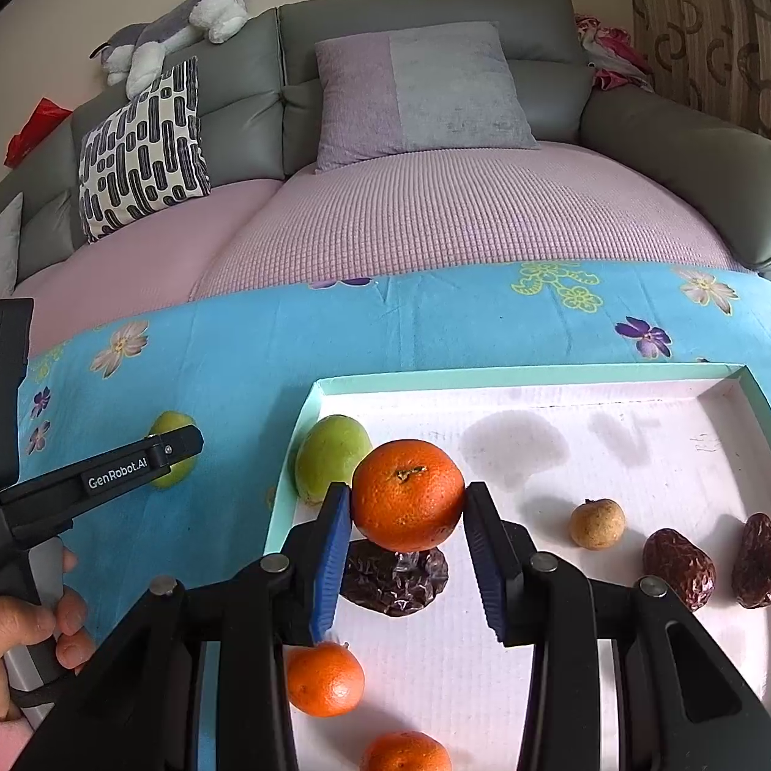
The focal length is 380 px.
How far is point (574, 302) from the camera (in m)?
0.270
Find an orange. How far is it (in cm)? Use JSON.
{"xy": [407, 487], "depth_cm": 11.0}
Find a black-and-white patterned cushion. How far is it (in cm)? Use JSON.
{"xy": [142, 161], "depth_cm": 54.7}
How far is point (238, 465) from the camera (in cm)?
21.5
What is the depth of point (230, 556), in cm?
17.7
